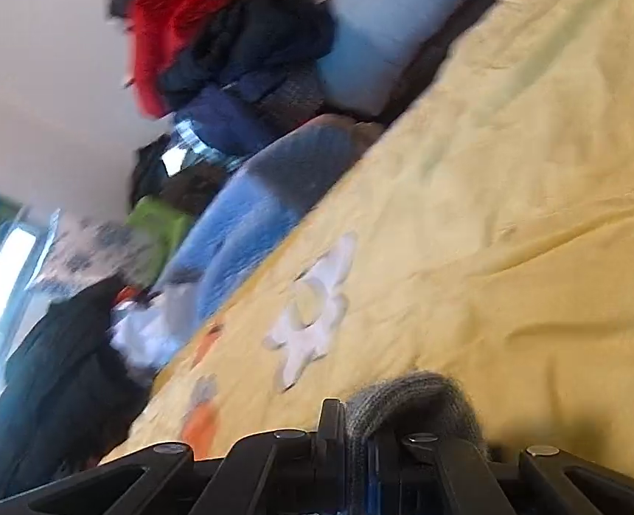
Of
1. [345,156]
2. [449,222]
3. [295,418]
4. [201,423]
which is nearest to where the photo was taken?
[449,222]

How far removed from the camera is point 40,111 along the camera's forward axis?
2584 millimetres

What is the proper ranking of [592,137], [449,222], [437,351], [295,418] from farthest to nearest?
[295,418], [449,222], [437,351], [592,137]

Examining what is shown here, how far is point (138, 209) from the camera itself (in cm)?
235.8

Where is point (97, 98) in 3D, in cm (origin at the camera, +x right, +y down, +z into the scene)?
(-108.9, -78.8, 249.2)

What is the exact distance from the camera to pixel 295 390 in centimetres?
31.6

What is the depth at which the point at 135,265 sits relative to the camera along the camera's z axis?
2.134 metres

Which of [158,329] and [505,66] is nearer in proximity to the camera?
[505,66]

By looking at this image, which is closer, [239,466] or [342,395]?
[239,466]

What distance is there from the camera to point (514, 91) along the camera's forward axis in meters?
0.238

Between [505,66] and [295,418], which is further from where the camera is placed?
[295,418]

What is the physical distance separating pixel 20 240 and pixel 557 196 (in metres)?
2.616

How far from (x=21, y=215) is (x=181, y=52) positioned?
1535 mm

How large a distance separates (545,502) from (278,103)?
4.583 ft

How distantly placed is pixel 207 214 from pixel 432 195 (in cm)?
49.8

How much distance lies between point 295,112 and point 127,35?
126.1 cm

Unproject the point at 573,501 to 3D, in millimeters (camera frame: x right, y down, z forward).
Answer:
(37, 35, 68)

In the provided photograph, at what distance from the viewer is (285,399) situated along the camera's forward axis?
0.322 metres

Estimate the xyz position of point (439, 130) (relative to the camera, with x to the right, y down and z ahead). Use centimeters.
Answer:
(6.6, -7.0, 29.0)

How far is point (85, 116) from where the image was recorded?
8.514 ft

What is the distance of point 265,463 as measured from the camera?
0.085 meters

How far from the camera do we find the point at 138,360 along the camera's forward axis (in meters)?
0.764

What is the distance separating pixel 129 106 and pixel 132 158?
351mm
